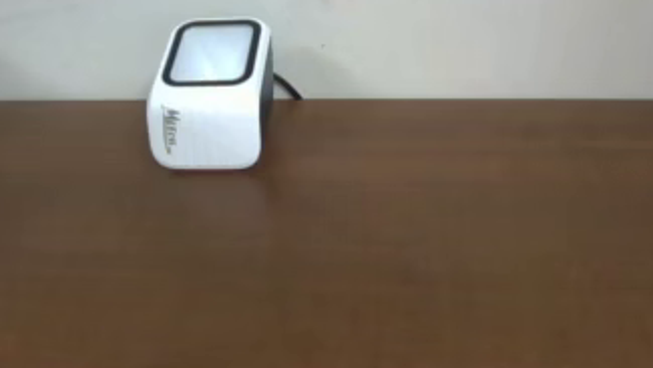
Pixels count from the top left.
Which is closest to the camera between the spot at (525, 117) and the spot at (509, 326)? the spot at (509, 326)
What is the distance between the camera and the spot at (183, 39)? 21.6 in
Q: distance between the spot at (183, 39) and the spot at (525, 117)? 12.0 in
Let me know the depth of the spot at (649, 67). 23.2 in
